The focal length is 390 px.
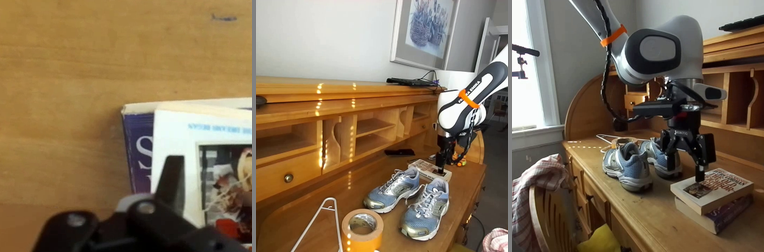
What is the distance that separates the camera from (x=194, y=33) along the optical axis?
0.23 metres

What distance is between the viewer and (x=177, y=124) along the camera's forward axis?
19.7cm

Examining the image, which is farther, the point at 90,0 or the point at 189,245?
the point at 90,0

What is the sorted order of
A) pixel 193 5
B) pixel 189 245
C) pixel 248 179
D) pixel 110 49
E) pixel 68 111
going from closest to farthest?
pixel 189 245, pixel 248 179, pixel 193 5, pixel 110 49, pixel 68 111

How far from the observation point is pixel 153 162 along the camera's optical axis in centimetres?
20.6

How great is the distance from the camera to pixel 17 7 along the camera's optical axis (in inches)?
10.26

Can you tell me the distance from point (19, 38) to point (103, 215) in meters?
0.13

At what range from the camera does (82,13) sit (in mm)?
248

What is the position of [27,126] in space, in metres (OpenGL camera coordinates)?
(-0.062, 0.000, -0.281)

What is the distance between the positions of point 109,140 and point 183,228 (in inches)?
6.59

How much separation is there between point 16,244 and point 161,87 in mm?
162

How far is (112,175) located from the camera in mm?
272

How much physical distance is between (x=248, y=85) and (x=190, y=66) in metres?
0.04

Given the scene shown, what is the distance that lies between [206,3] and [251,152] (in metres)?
0.09

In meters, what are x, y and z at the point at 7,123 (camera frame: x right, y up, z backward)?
(-0.076, 0.002, -0.285)

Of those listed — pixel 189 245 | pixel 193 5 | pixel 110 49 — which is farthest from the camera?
pixel 110 49

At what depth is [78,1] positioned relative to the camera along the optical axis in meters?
0.25

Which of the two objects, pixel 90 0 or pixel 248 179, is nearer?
pixel 248 179

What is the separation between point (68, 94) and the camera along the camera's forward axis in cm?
26.5

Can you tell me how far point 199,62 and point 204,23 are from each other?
0.02 metres

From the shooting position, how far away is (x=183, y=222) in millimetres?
106

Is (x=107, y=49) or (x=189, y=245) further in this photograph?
(x=107, y=49)

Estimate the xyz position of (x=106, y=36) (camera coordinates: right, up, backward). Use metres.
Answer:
(-0.011, 0.054, -0.247)
